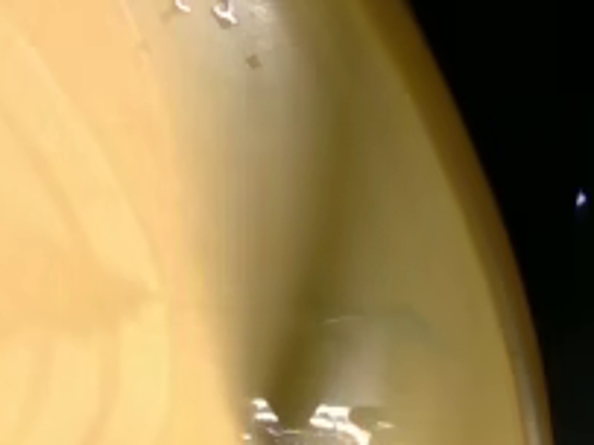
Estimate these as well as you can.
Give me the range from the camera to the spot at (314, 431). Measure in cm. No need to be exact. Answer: Around 10 centimeters.
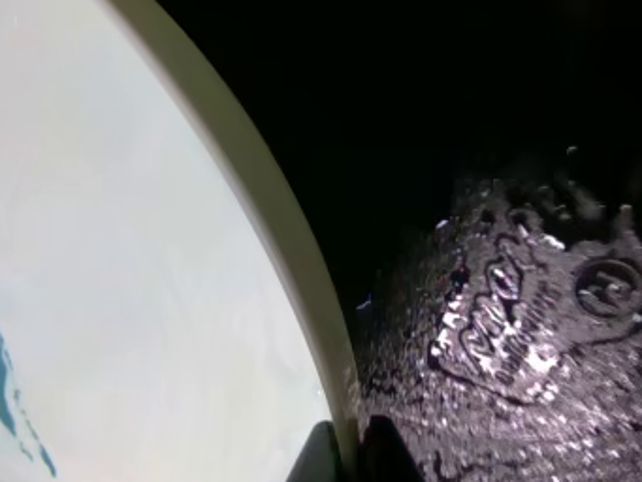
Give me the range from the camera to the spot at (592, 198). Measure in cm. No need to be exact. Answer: Around 12 centimeters.
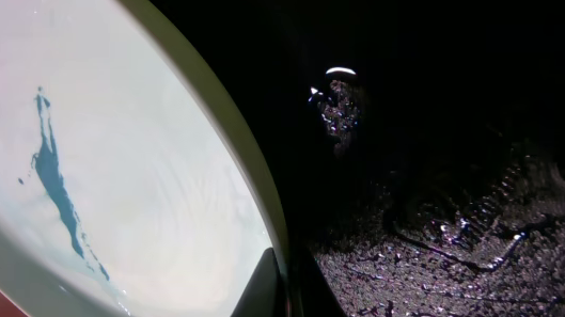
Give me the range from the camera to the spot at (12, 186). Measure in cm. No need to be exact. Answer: Around 15 centimeters.
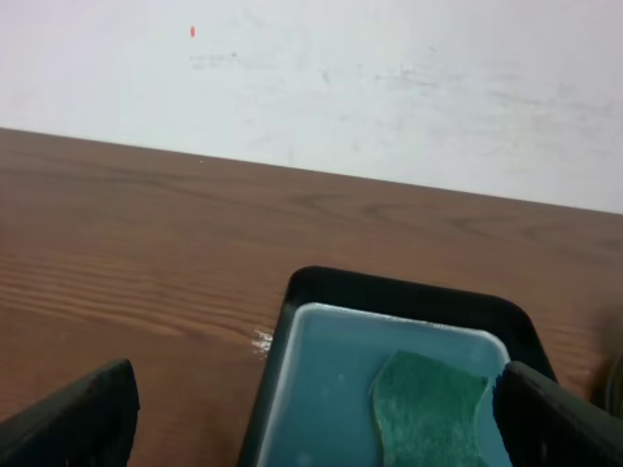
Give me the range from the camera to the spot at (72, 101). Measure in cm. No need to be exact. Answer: Around 59 centimeters.
